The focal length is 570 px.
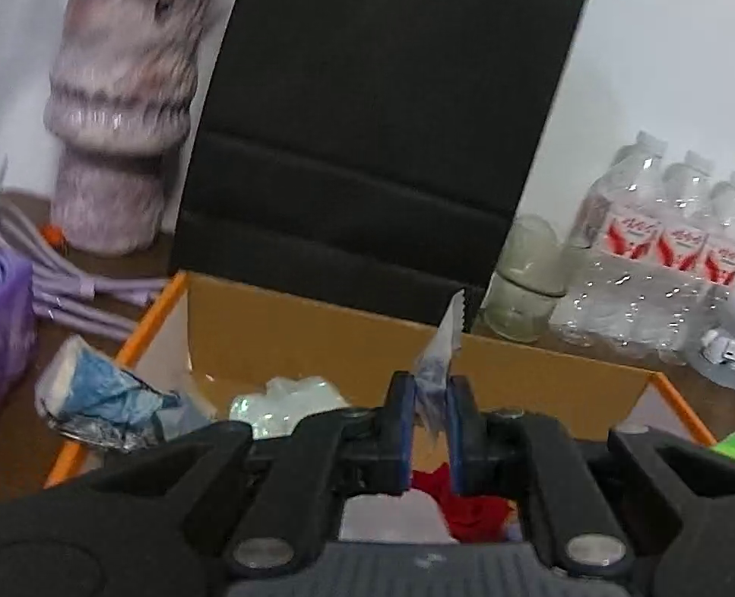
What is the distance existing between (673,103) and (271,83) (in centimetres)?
40.2

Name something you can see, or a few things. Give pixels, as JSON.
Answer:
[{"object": "clear wrapper", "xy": [441, 354]}]

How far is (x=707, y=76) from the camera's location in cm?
48.2

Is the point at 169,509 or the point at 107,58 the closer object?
the point at 169,509

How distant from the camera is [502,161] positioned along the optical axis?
41.3 cm

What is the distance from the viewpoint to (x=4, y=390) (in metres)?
0.270

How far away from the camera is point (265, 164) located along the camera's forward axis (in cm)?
41.6

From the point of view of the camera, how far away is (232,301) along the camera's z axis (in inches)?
13.22

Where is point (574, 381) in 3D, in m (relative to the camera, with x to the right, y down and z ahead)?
(0.141, 0.059, 0.371)

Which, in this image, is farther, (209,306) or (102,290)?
(102,290)

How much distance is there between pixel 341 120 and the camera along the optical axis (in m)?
0.406

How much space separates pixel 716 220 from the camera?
0.514 meters

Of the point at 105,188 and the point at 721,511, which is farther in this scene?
the point at 105,188

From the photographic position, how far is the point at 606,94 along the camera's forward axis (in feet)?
1.633

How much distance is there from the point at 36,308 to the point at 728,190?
649 millimetres

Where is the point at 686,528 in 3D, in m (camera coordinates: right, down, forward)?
(0.039, 0.030, 0.060)

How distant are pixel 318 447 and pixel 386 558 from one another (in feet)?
0.105

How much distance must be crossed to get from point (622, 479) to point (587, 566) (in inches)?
1.23
